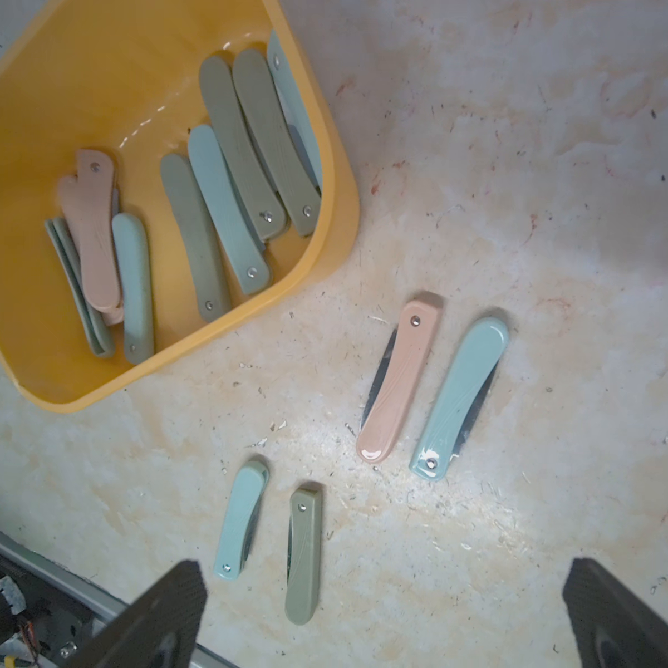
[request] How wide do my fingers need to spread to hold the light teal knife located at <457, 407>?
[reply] About 0.024 meters.
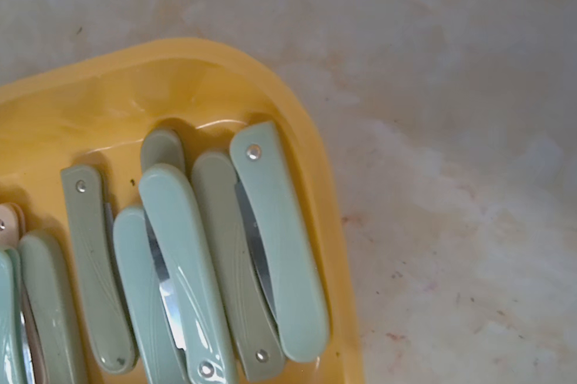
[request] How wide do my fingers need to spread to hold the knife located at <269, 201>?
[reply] About 0.026 meters.
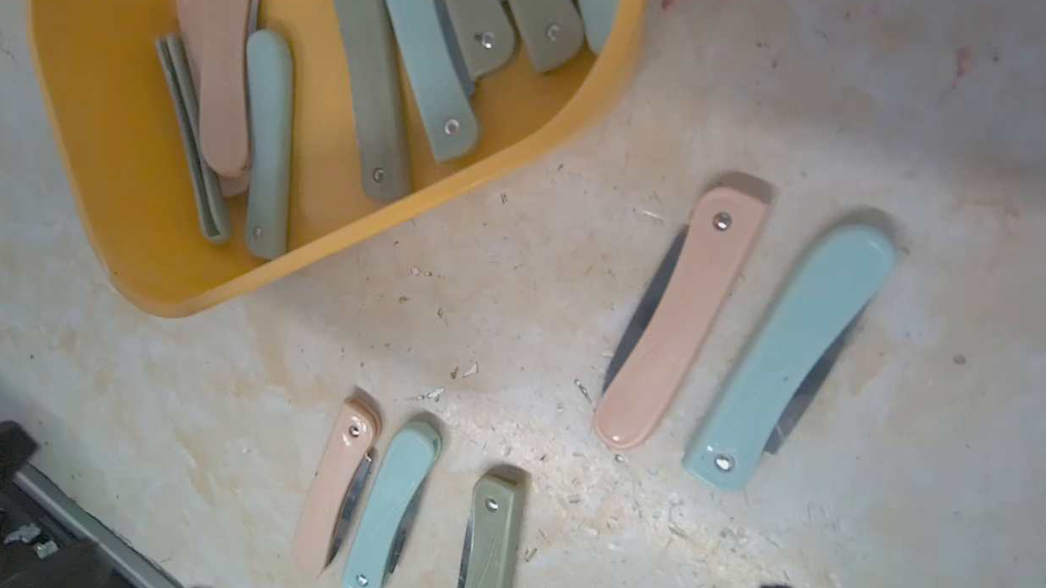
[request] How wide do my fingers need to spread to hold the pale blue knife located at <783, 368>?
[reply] About 0.025 meters.
